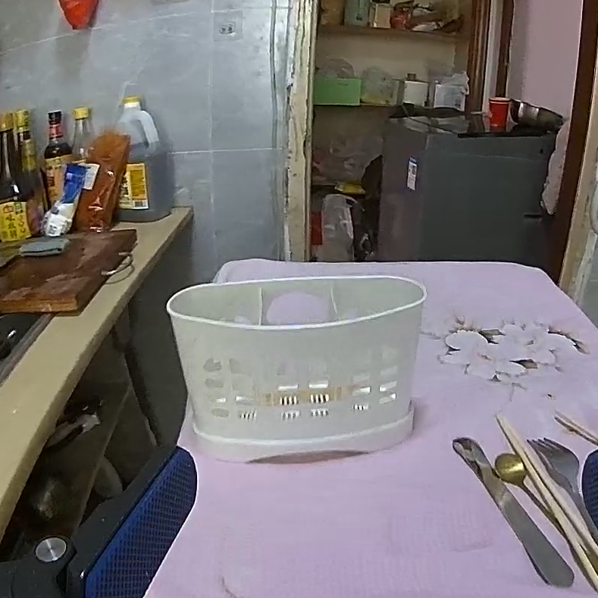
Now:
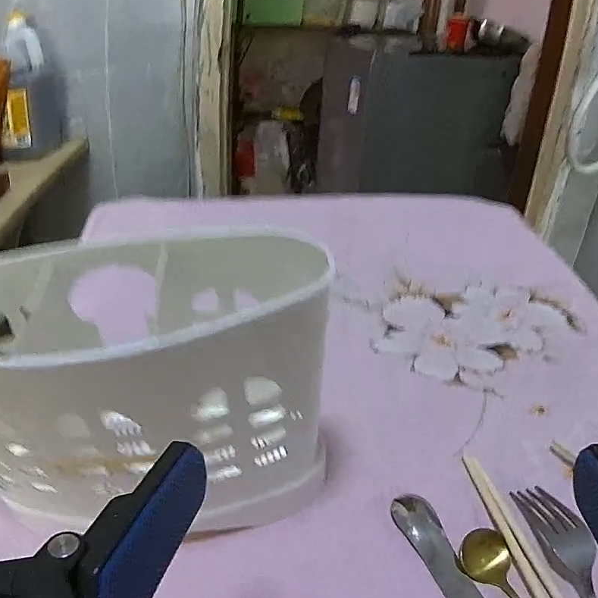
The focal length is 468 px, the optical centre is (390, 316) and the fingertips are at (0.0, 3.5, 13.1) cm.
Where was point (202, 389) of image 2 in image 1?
[359, 349]
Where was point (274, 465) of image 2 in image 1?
[388, 405]
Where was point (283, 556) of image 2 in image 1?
[387, 466]
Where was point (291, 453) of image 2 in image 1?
[397, 399]
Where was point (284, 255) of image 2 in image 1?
[395, 289]
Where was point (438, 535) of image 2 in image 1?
[482, 458]
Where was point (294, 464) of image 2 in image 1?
[398, 408]
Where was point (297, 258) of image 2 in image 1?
[403, 290]
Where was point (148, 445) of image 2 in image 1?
[327, 382]
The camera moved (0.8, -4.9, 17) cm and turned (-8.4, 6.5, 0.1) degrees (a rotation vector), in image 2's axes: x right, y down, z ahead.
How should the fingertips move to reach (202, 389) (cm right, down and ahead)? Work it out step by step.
Same point in image 1: (359, 349)
Lens distortion: noticeable, but triangulation still works here
Without the rotation = (359, 349) rotated by (8.4, -6.5, -0.1) degrees = (305, 280)
Parallax in y = 280 - 389 = -109 px
Pixels from centre = 280 - 316 = -36 px
Depth = (focal length * move down - pixels from centre * move ahead) / parallax = (468 * (-4.9) - (-36) * 17) / (-109) = (-2293.2 - (-612)) / (-109) = -1681.2 / (-109) = 15.4 cm
Right of the camera ~ -6.6 cm
Down from the camera ~ 2.6 cm
From the fingertips = (right, down, depth) - fingertips = (-6.6, 2.6, 15.4) - (0.0, 3.5, 13.1) = (-6.6, -0.9, 2.3) cm
Would closing now pinch that exact spot? no
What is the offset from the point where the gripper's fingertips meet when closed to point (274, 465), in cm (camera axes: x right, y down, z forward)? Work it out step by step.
Same point in image 1: (388, 405)
Lens distortion: small
Without the rotation = (388, 405) rotated by (8.4, -6.5, -0.1) degrees = (335, 336)
Parallax in y = 336 - 465 = -129 px
Pixels from centre = 336 - 316 = 20 px
Depth = (focal length * move down - pixels from centre * move ahead) / parallax = (468 * (-4.9) - 20 * 17) / (-129) = (-2293.2 - 340) / (-129) = -2633.2 / (-129) = 20.4 cm
Right of the camera ~ -5.4 cm
Down from the camera ~ 6.9 cm
From the fingertips = (right, down, depth) - fingertips = (-5.4, 6.9, 20.4) - (0.0, 3.5, 13.1) = (-5.4, 3.4, 7.3) cm
Would closing now pinch that exact spot? no
